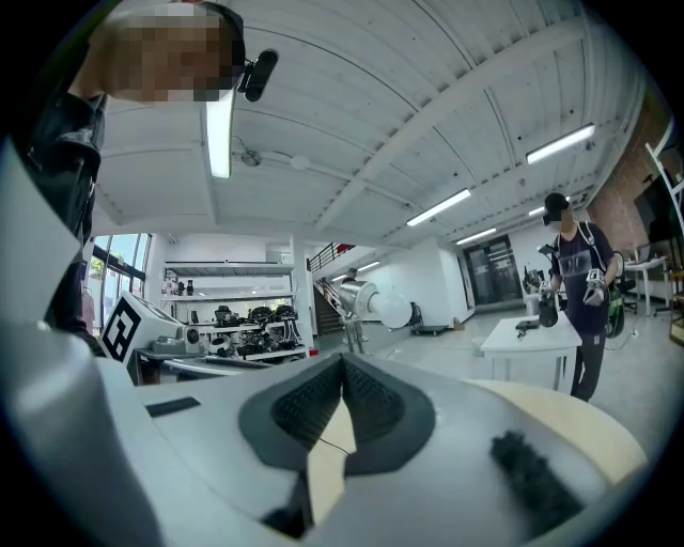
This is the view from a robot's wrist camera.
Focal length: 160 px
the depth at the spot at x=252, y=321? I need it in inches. It's about 78.0 in away.
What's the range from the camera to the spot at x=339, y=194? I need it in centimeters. The camera is 247.2 cm from the spot at x=339, y=194.
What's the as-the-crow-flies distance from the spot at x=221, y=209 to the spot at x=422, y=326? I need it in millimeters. roughly 5649 mm
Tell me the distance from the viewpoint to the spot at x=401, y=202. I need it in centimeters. Depth: 288.4 cm.
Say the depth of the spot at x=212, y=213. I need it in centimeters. Somewhere near 198.6 cm.
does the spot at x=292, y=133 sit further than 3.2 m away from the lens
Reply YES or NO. NO
